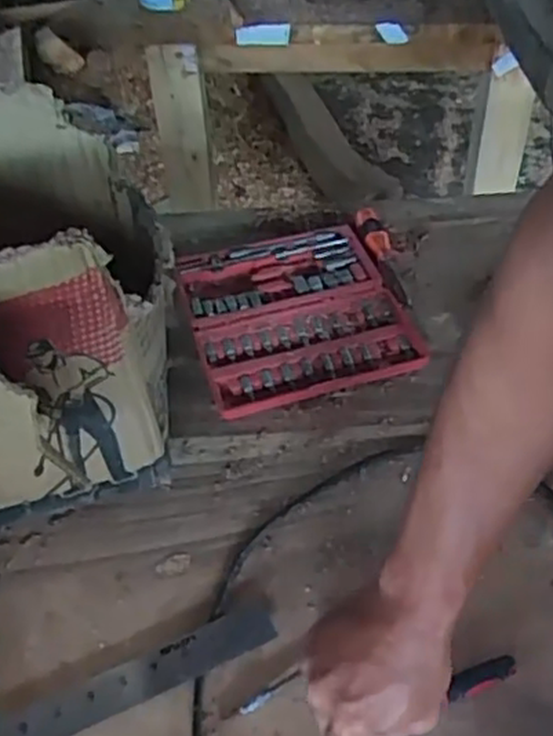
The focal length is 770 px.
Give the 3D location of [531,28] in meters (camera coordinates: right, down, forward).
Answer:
(0.413, -0.550, 1.228)

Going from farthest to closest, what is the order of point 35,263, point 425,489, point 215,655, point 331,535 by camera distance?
point 331,535, point 215,655, point 35,263, point 425,489

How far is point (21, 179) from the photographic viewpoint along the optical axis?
2.696 ft

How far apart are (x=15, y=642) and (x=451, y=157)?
7.124 ft

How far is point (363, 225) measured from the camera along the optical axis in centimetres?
99.2

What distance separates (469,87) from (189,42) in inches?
58.19

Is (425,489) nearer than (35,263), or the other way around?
(425,489)

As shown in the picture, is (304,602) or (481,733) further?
(304,602)

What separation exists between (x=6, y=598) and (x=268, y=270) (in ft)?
1.528

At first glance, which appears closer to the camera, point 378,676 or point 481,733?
point 378,676

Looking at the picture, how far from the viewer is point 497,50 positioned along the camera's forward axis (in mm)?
1526

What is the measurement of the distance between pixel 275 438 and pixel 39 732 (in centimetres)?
32.6

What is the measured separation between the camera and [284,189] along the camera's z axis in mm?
2393

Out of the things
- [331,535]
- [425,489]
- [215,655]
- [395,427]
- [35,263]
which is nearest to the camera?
[425,489]

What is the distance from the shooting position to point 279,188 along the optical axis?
2.405 meters

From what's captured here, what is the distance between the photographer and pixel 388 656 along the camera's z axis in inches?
18.85

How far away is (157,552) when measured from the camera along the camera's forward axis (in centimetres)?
69.6

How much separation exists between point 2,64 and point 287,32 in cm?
151.4

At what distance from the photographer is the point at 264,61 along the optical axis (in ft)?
5.086

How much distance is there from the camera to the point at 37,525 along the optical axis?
2.341ft

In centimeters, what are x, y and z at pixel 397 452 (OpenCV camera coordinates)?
(12.1, 8.4, 75.8)

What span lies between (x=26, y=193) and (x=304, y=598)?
504 mm

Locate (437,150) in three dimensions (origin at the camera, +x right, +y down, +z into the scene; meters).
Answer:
(0.525, -0.705, 2.485)
